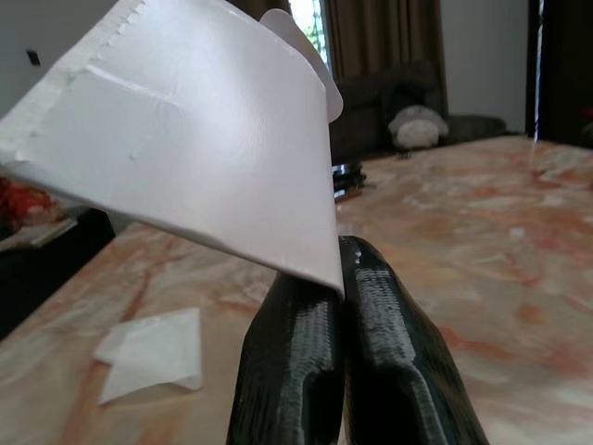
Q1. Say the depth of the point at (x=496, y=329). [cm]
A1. 29.0 cm

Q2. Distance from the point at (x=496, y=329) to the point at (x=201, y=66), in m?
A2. 0.296 m

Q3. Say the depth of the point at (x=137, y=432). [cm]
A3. 26.8 cm

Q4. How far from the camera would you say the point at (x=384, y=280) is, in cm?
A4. 6.8 cm

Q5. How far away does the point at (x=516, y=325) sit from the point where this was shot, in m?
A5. 0.290 m

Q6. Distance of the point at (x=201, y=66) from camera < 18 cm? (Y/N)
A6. Y

